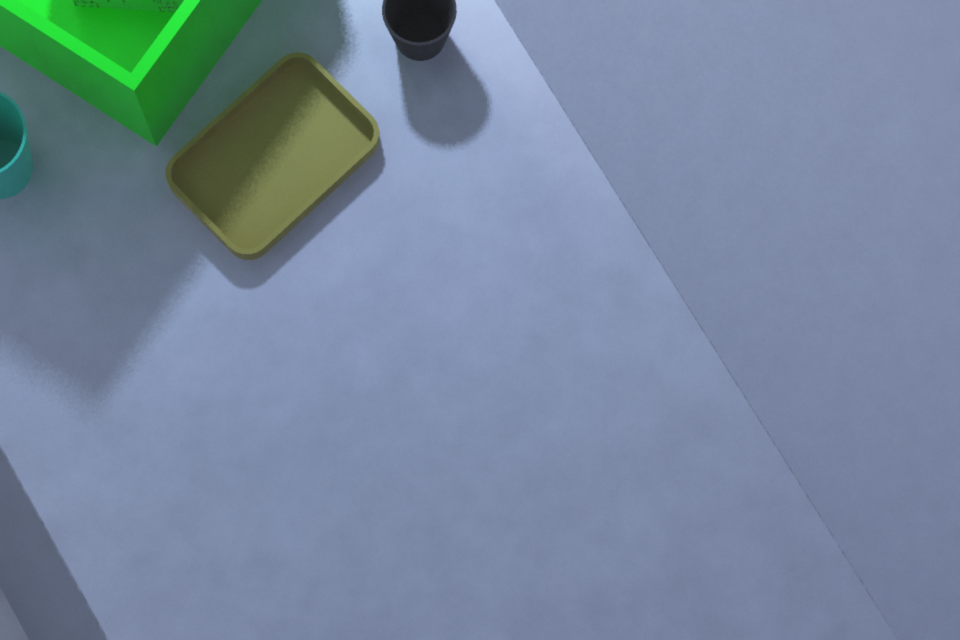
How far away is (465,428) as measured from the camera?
7.531ft

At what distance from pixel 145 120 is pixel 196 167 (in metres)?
0.092

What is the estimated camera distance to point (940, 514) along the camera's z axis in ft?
10.614

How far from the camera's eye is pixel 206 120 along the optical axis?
2.366 m

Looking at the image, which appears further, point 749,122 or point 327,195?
point 749,122

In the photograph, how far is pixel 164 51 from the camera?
7.242ft

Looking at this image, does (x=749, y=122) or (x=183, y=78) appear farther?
(x=749, y=122)

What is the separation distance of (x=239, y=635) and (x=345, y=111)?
0.531 meters

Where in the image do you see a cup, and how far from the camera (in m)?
(419,25), 2.388 m

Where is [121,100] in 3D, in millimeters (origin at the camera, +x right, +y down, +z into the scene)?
(-343, -210, 2265)

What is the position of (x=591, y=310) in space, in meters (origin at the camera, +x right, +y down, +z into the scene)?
(0.110, -0.009, 2.325)

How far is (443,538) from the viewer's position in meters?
2.270

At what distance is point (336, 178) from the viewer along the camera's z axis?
2330mm

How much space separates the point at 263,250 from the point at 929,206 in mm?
1328

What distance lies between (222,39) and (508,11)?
110.2cm

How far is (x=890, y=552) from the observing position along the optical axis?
3.222 m

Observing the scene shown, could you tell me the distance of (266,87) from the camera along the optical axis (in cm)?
237.1

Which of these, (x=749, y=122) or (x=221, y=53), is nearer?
(x=221, y=53)
